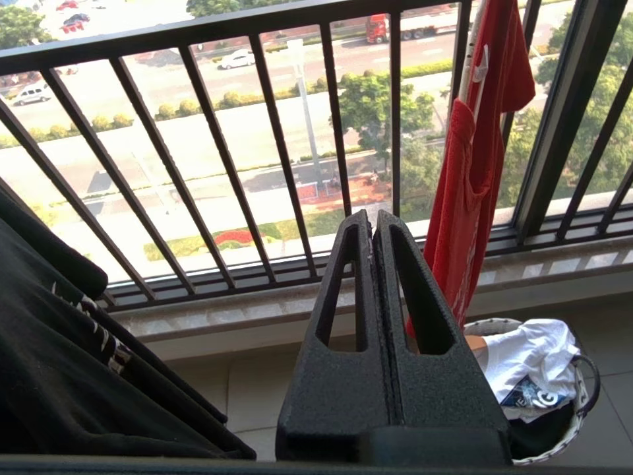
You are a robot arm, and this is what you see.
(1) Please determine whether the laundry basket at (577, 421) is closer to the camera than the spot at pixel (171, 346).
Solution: yes
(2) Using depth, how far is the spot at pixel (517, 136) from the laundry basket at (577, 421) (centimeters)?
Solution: about 70.8cm
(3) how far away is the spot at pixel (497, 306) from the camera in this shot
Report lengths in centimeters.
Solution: about 146.9cm
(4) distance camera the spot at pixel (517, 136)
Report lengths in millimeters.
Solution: about 1088mm
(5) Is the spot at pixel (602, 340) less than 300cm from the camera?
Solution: yes
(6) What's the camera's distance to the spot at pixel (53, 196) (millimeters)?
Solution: about 1110mm
